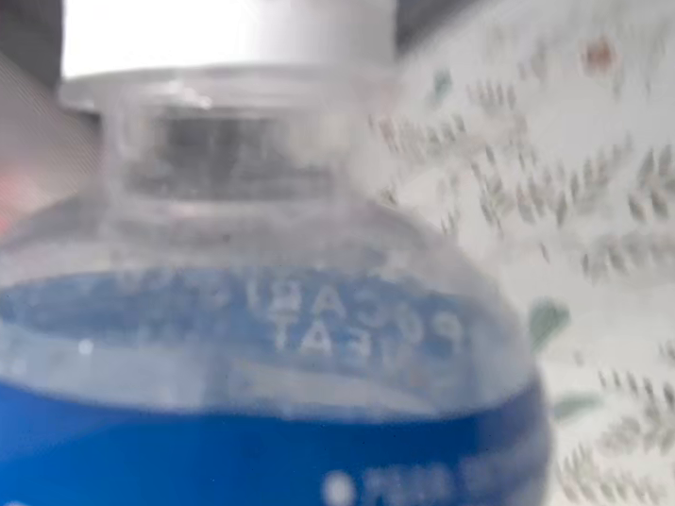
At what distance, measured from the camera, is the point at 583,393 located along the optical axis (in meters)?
0.310

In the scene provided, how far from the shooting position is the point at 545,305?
1.106 feet

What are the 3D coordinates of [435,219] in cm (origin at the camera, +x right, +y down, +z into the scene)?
(5.3, -1.7, 39.1)

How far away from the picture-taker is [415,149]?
423mm

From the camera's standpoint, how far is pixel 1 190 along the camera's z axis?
0.208m

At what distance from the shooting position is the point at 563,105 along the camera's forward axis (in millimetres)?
377

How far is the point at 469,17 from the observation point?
441 mm

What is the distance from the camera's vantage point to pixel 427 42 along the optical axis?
45.2 cm

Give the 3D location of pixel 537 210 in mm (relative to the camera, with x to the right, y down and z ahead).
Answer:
(100, -19, 360)

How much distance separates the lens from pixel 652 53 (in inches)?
14.19

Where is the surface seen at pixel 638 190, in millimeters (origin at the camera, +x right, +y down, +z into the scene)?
(139, -26, 336)

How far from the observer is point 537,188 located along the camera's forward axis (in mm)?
364
